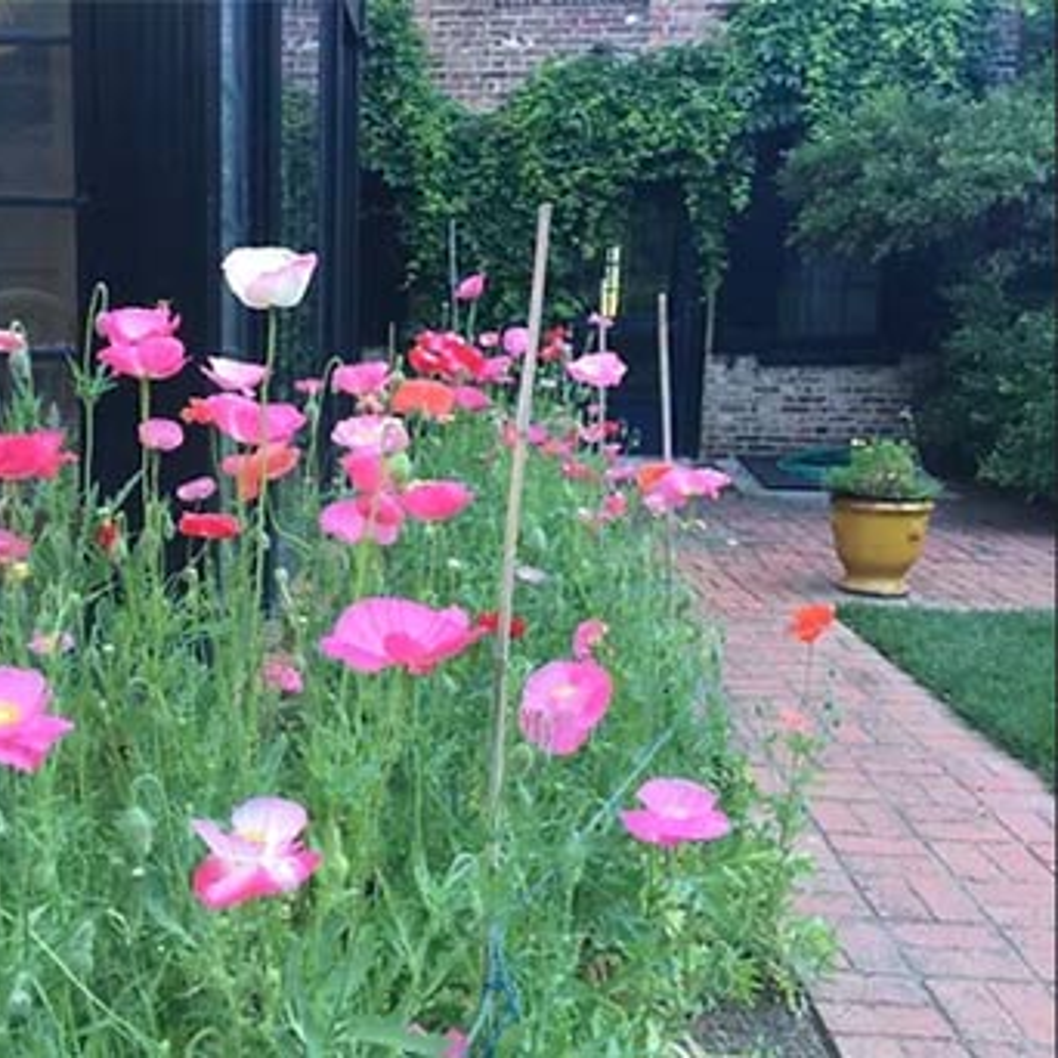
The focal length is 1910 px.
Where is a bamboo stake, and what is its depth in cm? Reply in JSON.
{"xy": [511, 527], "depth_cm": 243.4}
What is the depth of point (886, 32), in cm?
264.3
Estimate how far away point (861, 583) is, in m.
3.109
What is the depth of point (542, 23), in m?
2.726
